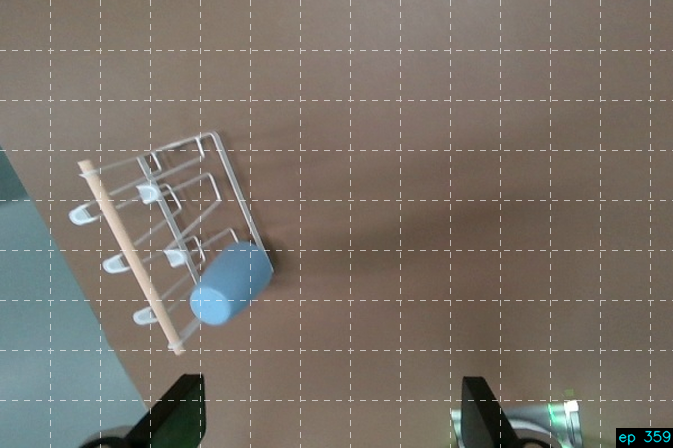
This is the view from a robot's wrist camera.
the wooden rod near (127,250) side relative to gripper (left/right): left
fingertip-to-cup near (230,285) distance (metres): 0.40
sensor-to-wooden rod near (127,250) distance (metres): 0.49
